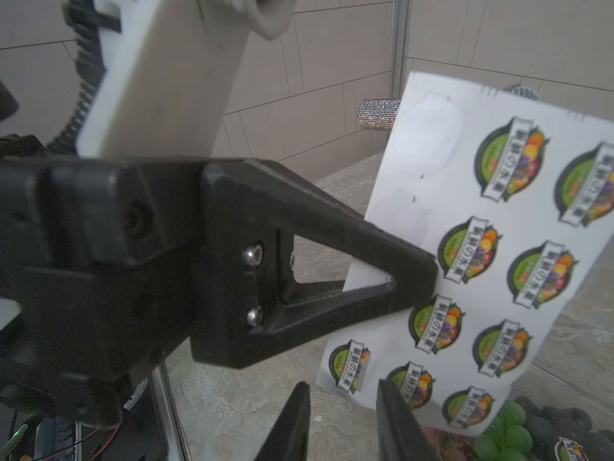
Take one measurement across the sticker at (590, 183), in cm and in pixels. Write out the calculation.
Actual size ≈ 1.9 cm
Edges: (572, 160), (611, 210)
Size in pixels = √((611 − 572)² + (210 − 160)²) = 63 px
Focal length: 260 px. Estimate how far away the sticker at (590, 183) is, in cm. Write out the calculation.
Depth = focal length × actual size / size in pixels = 260 × 1.9 / 63 = 7.8 cm
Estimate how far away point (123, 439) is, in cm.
28.1
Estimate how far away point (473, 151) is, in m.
0.083
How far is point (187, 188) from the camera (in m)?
0.071
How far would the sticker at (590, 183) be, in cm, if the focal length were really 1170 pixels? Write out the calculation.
Depth = focal length × actual size / size in pixels = 1170 × 1.9 / 63 = 35.3 cm
